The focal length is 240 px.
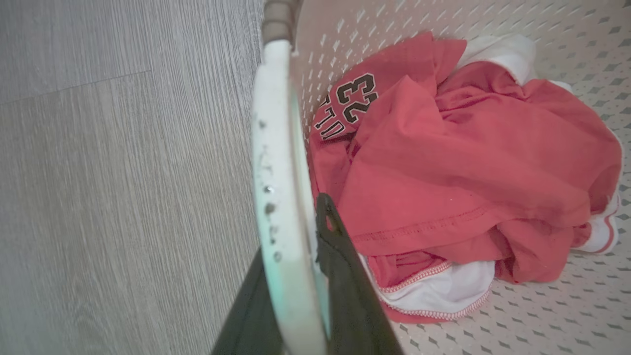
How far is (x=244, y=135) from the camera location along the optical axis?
236mm

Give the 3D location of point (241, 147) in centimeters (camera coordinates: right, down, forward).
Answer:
(-7.1, -2.1, 23.6)

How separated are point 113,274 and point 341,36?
289mm

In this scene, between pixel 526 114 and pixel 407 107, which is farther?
pixel 526 114

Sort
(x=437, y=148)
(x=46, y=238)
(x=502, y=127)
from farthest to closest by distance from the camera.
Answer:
(x=46, y=238), (x=502, y=127), (x=437, y=148)

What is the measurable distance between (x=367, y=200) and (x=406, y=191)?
0.028 metres

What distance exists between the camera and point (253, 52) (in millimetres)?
239

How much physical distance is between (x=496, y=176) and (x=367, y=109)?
0.097 m

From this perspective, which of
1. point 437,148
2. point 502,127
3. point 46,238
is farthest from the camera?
point 46,238

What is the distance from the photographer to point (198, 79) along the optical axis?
0.235 meters

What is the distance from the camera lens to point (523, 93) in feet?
0.618

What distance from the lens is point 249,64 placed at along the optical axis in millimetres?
239

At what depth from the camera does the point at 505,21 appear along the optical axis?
0.176 m

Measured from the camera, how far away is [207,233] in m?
0.229

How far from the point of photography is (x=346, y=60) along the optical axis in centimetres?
16.9

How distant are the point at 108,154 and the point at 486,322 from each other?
1.138 ft

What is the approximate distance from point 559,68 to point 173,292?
40.3 cm

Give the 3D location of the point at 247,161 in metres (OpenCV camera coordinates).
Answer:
(-0.065, -0.006, 0.235)

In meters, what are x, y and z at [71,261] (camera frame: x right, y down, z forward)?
(-0.236, 0.091, 0.222)

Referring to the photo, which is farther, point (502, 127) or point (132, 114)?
point (132, 114)

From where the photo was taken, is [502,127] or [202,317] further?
[202,317]

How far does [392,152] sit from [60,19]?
348 millimetres

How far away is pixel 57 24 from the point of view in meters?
0.228
